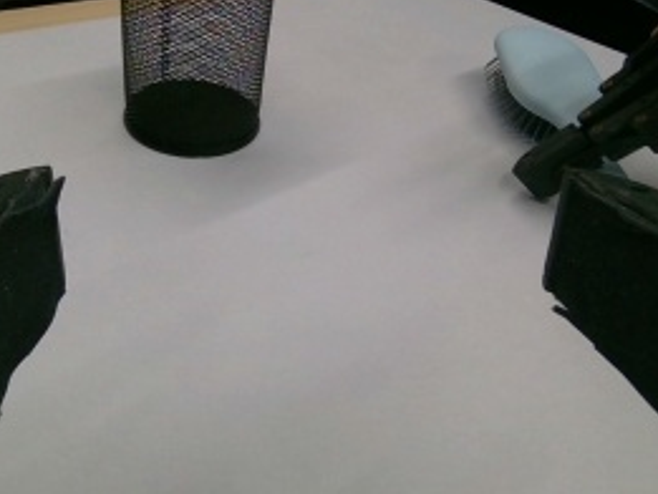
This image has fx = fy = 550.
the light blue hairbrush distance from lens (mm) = 364
